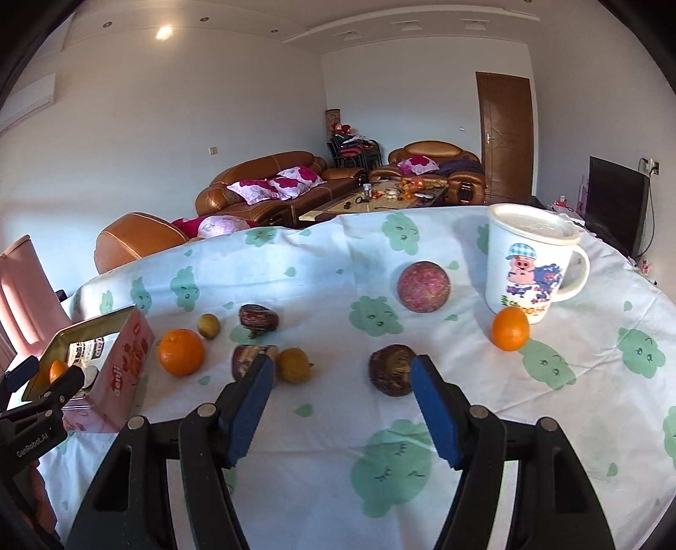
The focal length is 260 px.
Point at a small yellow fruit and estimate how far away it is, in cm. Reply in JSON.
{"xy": [295, 365], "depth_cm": 18.7}
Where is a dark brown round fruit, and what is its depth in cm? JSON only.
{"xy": [391, 369], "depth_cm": 17.0}
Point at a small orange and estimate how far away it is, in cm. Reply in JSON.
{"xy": [510, 329], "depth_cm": 17.8}
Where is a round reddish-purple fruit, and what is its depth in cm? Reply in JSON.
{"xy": [423, 287], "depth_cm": 22.3}
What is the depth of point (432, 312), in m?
0.246
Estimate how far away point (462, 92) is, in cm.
278.7
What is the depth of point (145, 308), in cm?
30.6
